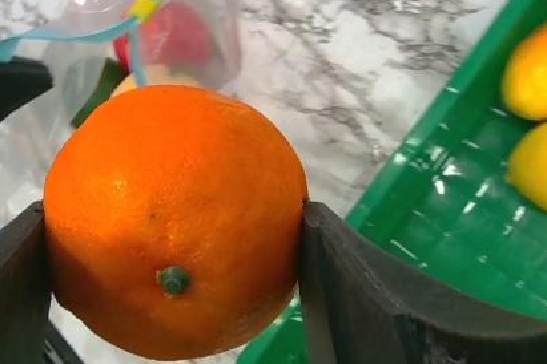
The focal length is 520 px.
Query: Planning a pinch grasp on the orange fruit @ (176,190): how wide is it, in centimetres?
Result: 6
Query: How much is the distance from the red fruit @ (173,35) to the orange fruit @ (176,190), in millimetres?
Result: 326
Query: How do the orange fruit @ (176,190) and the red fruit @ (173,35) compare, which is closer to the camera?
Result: orange fruit
